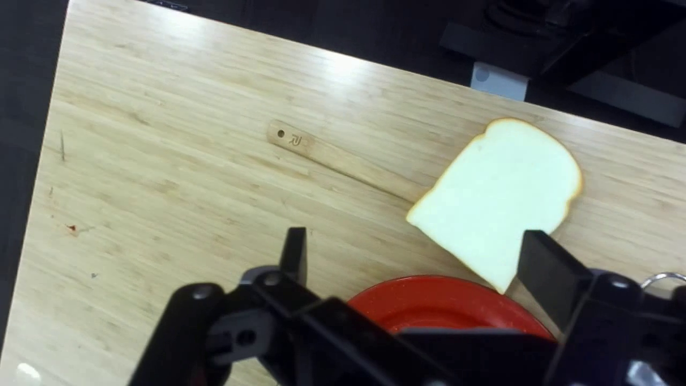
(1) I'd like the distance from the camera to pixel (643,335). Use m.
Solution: about 0.113 metres
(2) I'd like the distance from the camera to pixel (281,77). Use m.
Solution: about 0.422 metres
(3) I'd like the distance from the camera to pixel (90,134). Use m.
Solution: about 0.502 metres
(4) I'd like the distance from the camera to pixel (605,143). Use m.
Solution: about 0.348 metres
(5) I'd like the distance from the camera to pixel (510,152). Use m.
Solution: about 0.355 metres
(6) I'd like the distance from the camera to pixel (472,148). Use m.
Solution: about 0.367 metres
